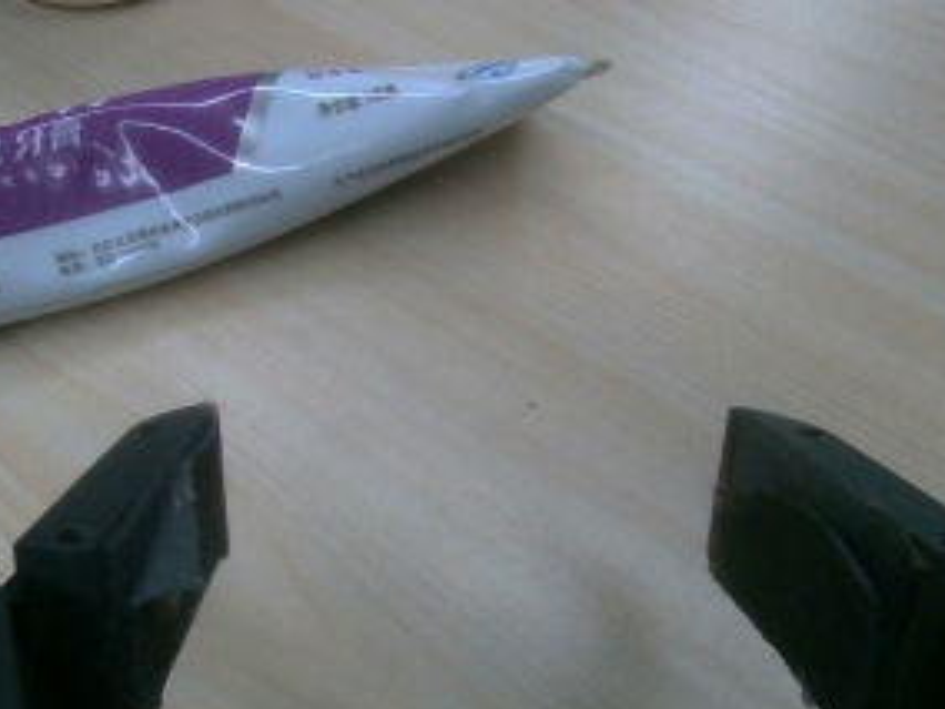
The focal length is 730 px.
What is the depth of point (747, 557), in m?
0.088
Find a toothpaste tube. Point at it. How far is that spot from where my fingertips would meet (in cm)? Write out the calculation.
Where the fingertips would meet: pixel (458, 441), depth: about 11.2 cm
Toothpaste tube: pixel (78, 204), depth: about 13.9 cm
Ahead = object depth - fingertip depth = 13.9 - 11.2 = 2.7 cm
Right of the fingertips: about -7.1 cm
Down from the fingertips: about -4.4 cm
Total distance = sqrt(ahead^2 + right^2 + down^2) = sqrt(2.7^2 + (-7.1)^2 + (-4.4)^2) = 8.8 cm
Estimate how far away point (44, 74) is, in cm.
19.1
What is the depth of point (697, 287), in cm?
15.6
